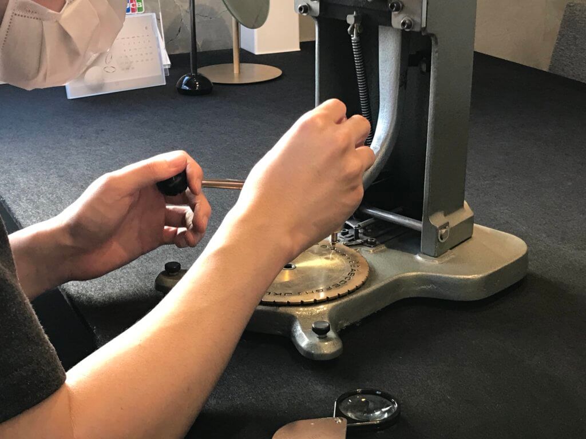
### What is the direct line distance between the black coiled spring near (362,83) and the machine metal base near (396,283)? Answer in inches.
7.0 inches.

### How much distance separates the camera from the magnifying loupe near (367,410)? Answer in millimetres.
757 millimetres.

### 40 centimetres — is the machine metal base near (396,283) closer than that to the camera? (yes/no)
No.

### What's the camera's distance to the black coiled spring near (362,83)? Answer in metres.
0.910 metres.

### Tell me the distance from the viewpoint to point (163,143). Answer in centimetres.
133.9 centimetres.

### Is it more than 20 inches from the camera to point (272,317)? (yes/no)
Yes.

